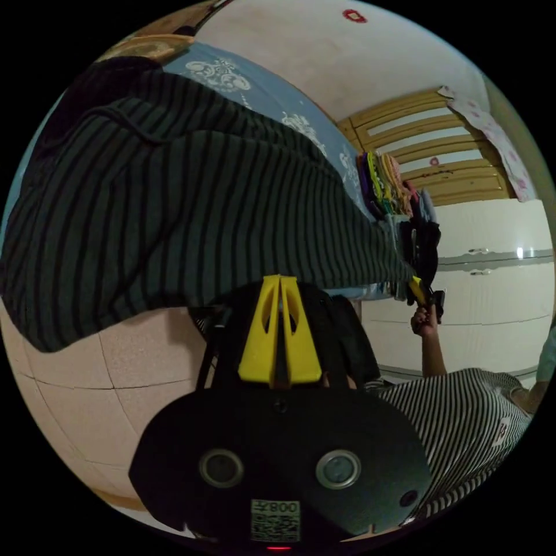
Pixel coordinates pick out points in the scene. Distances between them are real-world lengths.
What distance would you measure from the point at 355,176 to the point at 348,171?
4.29 inches

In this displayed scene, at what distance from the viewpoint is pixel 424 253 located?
624mm

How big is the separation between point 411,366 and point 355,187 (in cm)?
218.2

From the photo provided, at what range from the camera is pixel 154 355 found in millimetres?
704

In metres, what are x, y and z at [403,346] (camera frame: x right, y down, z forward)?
(1.599, 0.810, 1.635)

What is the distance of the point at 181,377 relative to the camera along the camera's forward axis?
2.609ft

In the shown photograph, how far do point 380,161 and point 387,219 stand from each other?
394 millimetres

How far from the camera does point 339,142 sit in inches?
27.58

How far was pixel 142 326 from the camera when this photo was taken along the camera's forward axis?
2.202ft

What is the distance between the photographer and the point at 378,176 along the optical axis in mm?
754

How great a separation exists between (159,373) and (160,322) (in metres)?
0.312

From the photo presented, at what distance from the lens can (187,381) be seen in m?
0.816

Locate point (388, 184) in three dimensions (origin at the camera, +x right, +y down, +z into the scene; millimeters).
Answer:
(628, -571, 711)

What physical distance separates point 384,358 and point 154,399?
8.242 ft

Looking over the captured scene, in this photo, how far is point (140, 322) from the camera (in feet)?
2.175

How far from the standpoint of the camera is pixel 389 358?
5.796 ft

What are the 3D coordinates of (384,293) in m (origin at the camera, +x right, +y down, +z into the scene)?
(0.620, 0.057, 0.842)

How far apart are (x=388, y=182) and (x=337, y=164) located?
359mm
